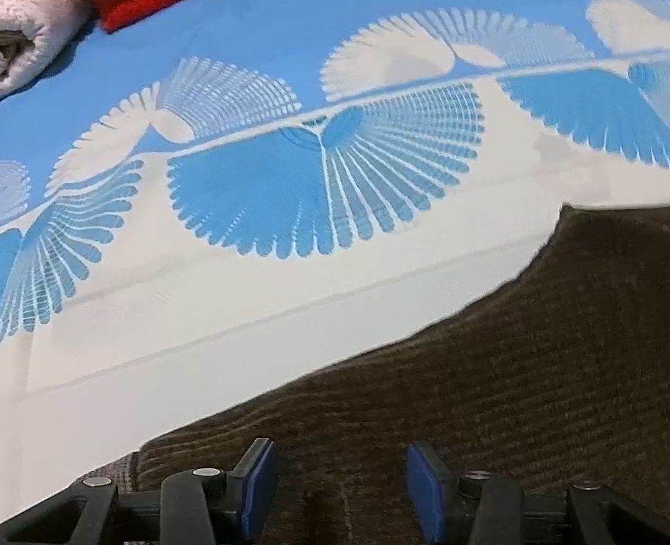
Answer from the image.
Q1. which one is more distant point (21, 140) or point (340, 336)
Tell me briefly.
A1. Looks like point (21, 140).

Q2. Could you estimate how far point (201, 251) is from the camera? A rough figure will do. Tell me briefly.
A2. Roughly 0.36 m.

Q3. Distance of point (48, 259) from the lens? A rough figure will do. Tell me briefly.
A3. About 0.39 m.

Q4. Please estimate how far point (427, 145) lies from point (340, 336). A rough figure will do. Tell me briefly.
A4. Looks like 0.18 m.

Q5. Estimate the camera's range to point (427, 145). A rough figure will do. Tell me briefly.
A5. Point (427, 145) sits about 0.38 m away.

